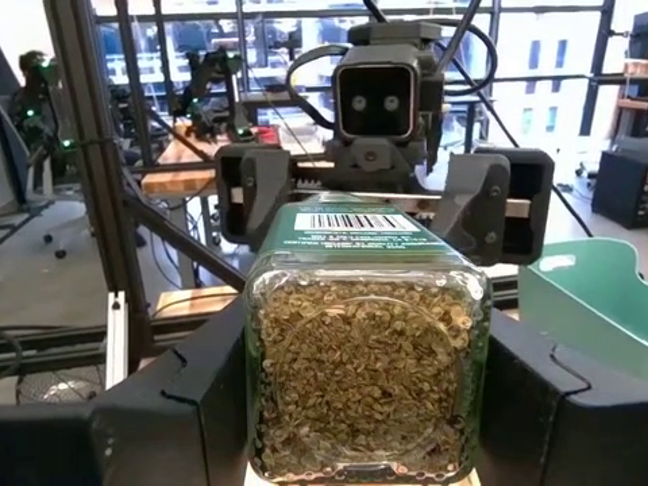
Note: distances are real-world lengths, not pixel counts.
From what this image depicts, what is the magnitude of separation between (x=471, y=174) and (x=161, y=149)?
1.939m

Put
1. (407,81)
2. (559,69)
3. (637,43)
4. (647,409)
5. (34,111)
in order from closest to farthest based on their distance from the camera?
(647,409), (407,81), (34,111), (637,43), (559,69)

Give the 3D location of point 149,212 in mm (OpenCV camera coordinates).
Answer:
(-213, -37, 531)

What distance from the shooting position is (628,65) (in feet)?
11.196

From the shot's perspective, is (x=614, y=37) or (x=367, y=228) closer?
(x=367, y=228)

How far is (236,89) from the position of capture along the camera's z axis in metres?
1.673

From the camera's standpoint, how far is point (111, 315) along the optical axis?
1.801 feet

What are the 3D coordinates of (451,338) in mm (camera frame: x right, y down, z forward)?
(21, 16, 73)

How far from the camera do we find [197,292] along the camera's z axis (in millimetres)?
762

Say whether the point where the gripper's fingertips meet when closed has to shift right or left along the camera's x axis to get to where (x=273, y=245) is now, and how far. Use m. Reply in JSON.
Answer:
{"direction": "left", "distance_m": 0.019}

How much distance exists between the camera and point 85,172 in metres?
0.496

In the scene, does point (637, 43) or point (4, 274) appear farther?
point (637, 43)

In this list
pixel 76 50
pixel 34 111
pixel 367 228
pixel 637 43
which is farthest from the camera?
pixel 637 43

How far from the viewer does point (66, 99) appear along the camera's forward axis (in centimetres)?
47.0

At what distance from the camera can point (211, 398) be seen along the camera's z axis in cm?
6.8

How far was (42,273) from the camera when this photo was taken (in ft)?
9.070

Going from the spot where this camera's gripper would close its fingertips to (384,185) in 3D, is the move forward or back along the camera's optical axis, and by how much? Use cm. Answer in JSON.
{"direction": "forward", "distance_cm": 13.8}

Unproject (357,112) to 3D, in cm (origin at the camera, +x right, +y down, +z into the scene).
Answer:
(1.9, -7.4, 24.8)

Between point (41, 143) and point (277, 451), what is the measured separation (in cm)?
198.2

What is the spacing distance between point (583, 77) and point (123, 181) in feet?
14.484

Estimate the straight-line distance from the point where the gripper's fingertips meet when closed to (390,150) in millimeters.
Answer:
156

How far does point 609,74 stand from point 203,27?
3.323 m

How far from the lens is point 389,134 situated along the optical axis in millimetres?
250

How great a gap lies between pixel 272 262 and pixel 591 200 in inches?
157.28

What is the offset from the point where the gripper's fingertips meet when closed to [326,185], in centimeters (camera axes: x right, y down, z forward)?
(-0.8, -5.1, 14.7)

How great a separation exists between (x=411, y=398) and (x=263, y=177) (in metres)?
0.176
